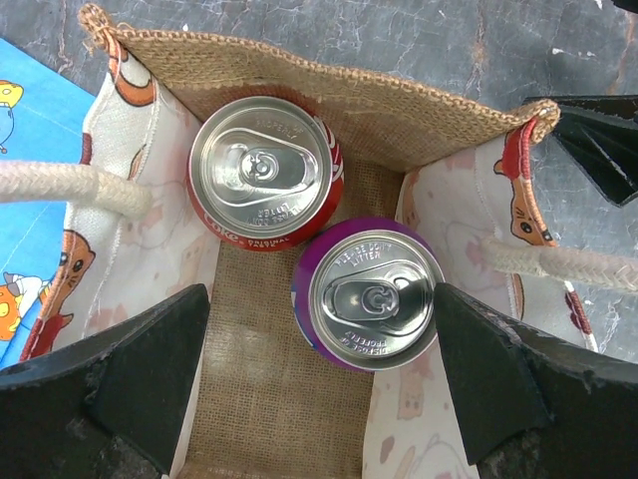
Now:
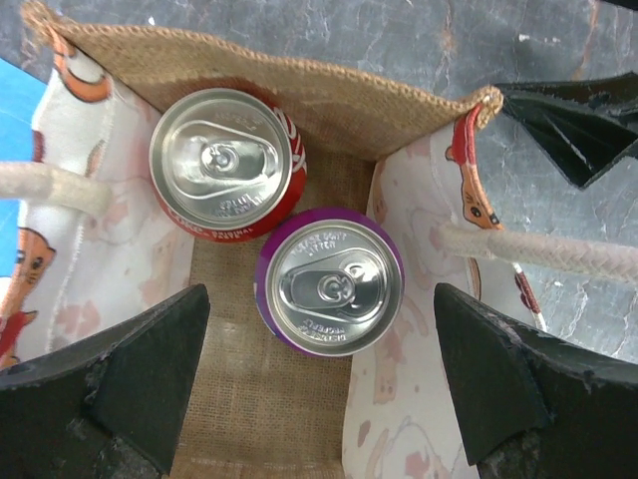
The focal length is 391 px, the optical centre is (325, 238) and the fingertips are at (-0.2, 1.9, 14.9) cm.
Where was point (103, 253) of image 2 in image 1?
[136, 257]
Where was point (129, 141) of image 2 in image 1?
[168, 146]
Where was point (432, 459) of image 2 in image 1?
out of view
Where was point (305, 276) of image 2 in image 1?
[349, 286]
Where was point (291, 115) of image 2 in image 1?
[328, 124]
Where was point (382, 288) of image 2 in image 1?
[426, 301]
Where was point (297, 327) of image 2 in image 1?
[338, 339]
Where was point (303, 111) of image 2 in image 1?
[340, 120]
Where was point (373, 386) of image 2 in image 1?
[397, 401]
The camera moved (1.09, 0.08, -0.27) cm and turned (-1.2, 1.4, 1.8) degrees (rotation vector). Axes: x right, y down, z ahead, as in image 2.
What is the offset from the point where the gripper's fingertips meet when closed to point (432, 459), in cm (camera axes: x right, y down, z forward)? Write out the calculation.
Match in image 1: out of view, so can't triangulate
Depth ≈ 17.2 cm
Right of the camera = (x − centre x) × depth / focal length = (432 − 325) × 17.2 / 391 = 4.7 cm
Down from the camera = (y − centre y) × depth / focal length = (459 − 238) × 17.2 / 391 = 9.7 cm
Offset = (right, down, depth) − fingertips = (4.7, 9.7, 17.2) − (-0.2, 1.9, 14.9) = (4.9, 7.8, 2.3) cm
Would the fingertips close on that exact spot? no
